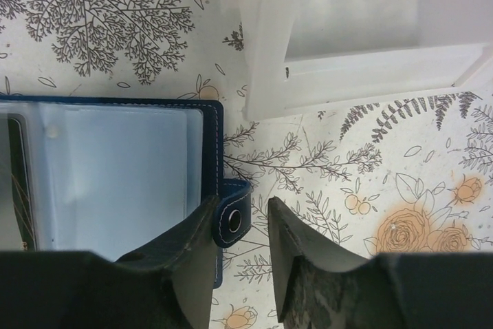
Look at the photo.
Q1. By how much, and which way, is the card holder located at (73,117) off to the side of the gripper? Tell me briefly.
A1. From here, 3.1 inches to the left.

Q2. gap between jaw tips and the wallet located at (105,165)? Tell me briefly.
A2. The gap is 2.8 inches.

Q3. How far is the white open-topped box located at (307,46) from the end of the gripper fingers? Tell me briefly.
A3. The white open-topped box located at (307,46) is 3.5 inches away.

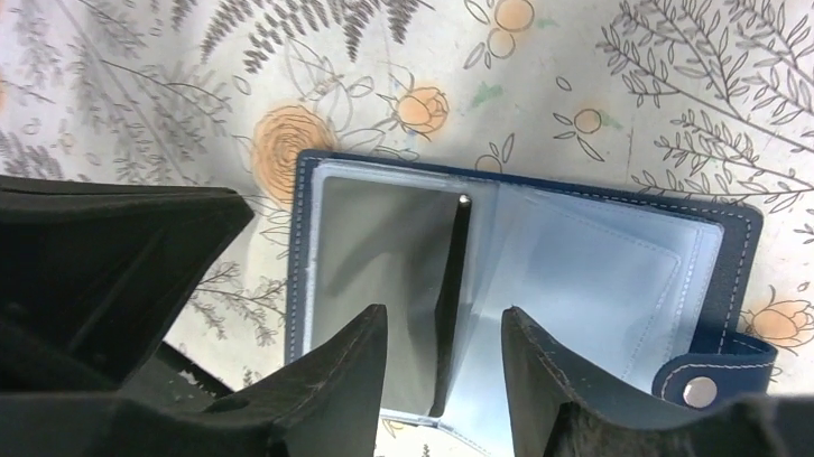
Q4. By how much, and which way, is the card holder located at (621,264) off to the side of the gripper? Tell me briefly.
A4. From here, 2.3 inches to the right.

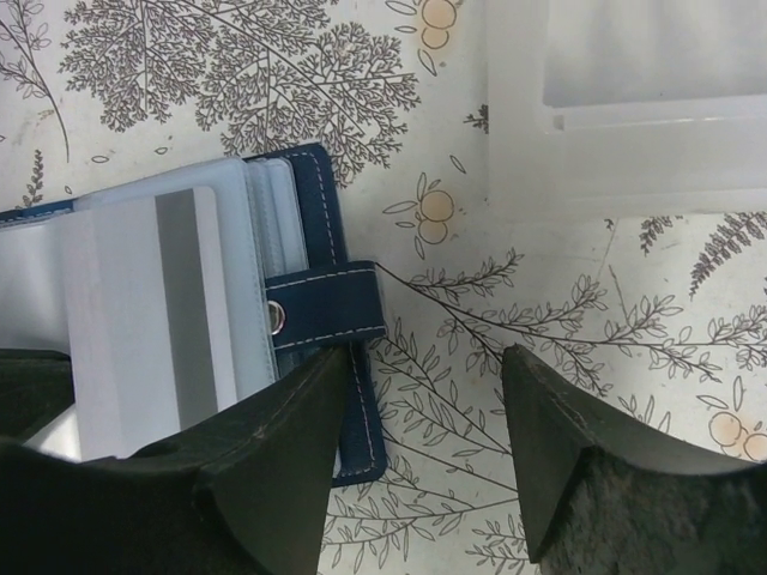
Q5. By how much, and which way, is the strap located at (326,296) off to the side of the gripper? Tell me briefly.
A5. From here, 1.0 inches to the left.

